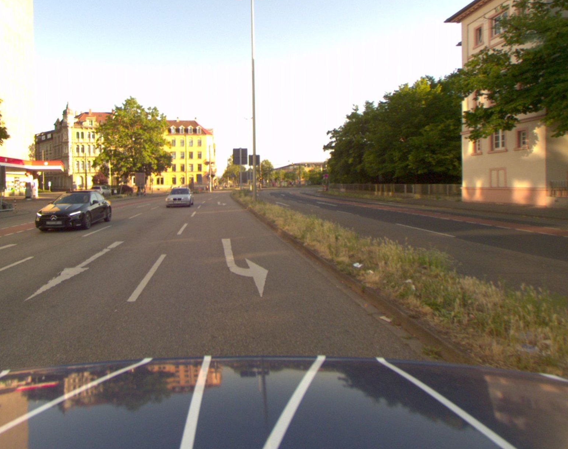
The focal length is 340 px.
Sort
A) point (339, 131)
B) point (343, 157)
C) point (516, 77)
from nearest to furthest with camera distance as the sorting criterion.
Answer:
point (516, 77) → point (343, 157) → point (339, 131)

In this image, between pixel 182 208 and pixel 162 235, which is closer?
pixel 162 235

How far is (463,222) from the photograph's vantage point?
1544 centimetres

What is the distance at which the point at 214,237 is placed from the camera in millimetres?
10275

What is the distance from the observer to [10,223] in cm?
1422

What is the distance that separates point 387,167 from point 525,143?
40.4ft

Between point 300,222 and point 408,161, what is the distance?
81.3 ft

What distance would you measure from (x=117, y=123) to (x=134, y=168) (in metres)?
7.86

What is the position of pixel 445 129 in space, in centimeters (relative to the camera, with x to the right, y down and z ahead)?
(1304, -822, 3180)

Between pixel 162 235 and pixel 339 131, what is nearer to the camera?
pixel 162 235

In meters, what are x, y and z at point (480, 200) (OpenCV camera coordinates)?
(12.02, -1.74, 25.18)

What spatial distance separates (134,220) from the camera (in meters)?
15.0

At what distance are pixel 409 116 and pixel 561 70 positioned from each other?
15547 millimetres

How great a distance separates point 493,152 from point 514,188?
2.52m

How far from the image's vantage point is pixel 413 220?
16124mm

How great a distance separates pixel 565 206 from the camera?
20.0 meters

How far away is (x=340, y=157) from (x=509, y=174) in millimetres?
19941

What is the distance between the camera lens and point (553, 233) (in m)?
13.1

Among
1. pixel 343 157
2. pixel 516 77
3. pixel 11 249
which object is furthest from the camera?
pixel 343 157

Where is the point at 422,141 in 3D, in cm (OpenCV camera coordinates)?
(1086, -705, 3083)

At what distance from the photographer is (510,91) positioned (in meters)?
17.9

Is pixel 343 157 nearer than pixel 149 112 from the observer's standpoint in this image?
Yes

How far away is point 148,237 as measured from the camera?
10.2m
